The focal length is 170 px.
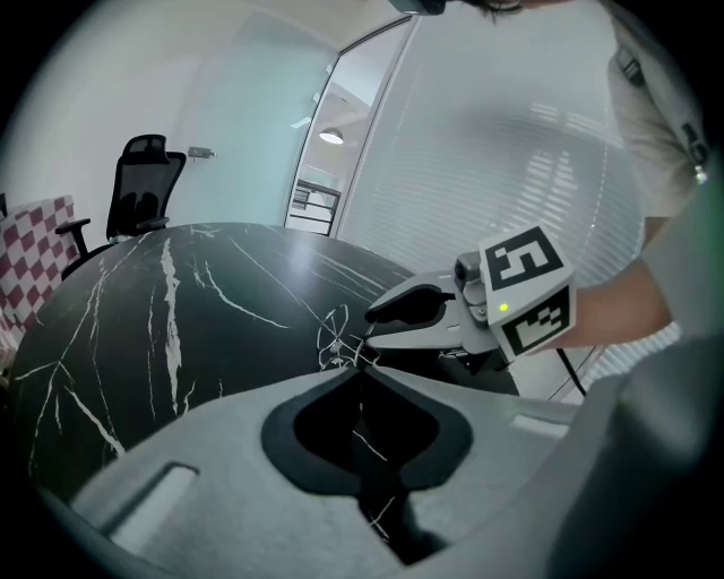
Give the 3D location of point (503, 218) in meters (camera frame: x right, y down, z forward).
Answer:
(0.410, -0.198, 0.392)

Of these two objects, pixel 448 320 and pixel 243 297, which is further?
pixel 243 297

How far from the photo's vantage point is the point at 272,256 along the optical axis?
33.2cm

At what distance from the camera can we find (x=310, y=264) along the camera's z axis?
1.167 ft

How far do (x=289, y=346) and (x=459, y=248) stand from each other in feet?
1.789

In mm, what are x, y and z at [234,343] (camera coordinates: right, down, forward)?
(-123, 54, 139)

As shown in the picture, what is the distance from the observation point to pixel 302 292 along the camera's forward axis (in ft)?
0.836

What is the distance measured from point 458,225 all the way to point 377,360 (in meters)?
0.508

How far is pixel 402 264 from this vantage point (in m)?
0.642

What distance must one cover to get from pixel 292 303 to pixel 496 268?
0.231m

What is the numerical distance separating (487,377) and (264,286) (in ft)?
1.181

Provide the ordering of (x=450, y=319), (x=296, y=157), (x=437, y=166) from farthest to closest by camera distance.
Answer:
(x=296, y=157) → (x=437, y=166) → (x=450, y=319)

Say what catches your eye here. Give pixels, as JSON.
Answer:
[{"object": "glasses", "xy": [336, 334]}]

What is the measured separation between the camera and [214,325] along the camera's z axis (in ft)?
0.474

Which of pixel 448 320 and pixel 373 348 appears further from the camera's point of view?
pixel 373 348

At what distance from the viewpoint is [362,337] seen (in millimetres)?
211

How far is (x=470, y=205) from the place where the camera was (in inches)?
17.92

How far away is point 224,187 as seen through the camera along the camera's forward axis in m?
1.018
